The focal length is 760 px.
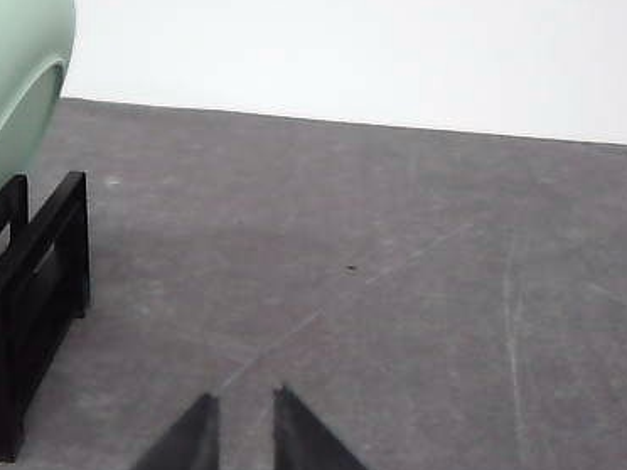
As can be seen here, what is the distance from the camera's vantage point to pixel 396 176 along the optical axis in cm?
61.5

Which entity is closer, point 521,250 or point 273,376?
point 273,376

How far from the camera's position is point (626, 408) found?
1.232 feet

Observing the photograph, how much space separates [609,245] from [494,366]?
193 mm

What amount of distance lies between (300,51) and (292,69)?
0.061ft

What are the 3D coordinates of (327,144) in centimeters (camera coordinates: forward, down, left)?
(66.5, -7.9, -1.2)

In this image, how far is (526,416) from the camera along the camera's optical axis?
1.184 ft

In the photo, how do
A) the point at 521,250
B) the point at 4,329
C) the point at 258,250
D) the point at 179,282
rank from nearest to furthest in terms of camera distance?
the point at 4,329, the point at 179,282, the point at 258,250, the point at 521,250

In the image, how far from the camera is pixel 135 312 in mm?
398

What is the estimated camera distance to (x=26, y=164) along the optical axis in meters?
0.335

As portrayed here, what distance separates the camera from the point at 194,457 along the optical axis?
99mm

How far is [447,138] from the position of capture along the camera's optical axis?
71.3 cm

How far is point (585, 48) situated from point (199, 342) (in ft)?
1.634

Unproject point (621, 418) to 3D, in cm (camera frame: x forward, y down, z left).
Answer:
(36.8, 8.5, -14.1)

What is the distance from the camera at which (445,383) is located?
0.376 meters

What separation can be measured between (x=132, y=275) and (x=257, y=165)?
0.648ft

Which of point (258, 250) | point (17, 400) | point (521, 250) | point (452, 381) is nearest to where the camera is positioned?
point (17, 400)

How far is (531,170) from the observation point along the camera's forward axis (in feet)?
2.149

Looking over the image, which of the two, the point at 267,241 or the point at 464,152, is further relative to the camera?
the point at 464,152

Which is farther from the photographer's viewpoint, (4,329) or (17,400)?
(17,400)

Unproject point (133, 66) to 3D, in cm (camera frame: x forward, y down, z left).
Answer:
(70.8, -15.9, 16.9)

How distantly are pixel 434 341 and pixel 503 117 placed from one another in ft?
1.268

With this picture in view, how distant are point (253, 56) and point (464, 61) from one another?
19.3cm
